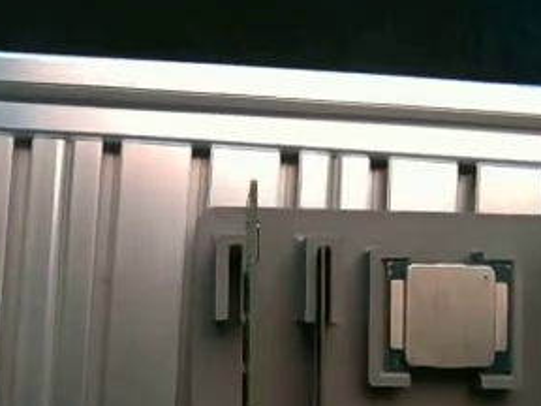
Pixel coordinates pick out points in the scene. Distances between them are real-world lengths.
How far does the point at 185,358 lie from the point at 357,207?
0.102 metres

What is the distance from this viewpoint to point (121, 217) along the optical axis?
327 mm

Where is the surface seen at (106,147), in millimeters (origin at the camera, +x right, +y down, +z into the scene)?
(-75, -25, 337)

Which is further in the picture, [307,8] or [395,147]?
[307,8]

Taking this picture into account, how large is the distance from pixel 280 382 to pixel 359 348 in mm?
37

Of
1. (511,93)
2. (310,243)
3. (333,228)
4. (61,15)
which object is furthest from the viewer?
(61,15)

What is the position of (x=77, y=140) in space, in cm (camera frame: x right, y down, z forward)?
(-8.7, -2.8, 33.2)

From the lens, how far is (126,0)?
48.01 inches

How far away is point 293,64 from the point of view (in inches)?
48.35

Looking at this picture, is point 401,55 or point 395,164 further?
point 401,55

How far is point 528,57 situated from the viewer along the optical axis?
127.0 centimetres

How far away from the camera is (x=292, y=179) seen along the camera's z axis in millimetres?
339

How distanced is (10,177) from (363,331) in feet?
0.558

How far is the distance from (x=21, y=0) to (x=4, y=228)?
983 millimetres

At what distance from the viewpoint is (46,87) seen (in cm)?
33.4

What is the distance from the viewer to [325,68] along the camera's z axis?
1.232 metres

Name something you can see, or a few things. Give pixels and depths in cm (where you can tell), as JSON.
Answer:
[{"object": "square processor chip", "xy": [446, 320], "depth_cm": 30.9}, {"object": "ram", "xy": [252, 393]}, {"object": "paired holder brackets", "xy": [318, 282], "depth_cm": 29.9}, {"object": "slatted aluminium table", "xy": [47, 393], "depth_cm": 31.2}]

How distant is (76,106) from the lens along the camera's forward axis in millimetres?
334
